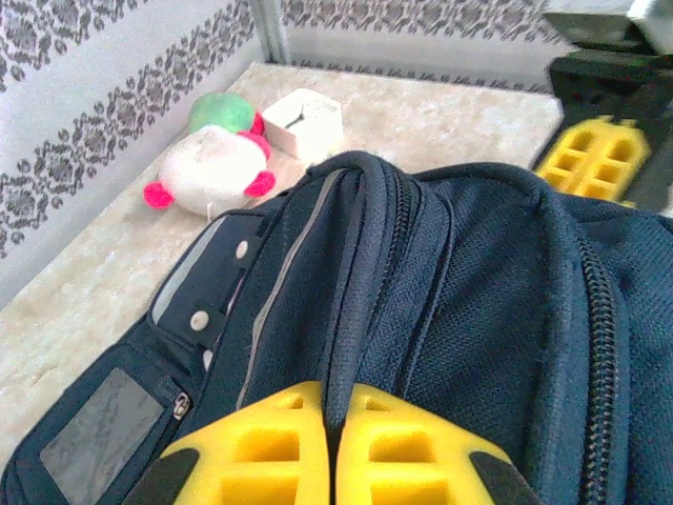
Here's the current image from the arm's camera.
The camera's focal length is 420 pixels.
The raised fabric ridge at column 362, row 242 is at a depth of 0.091 m.
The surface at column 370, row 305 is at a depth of 0.091 m.
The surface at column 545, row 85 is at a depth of 0.644 m.
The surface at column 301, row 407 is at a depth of 0.080 m.
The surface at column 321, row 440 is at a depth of 0.067 m.
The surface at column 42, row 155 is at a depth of 0.473 m.
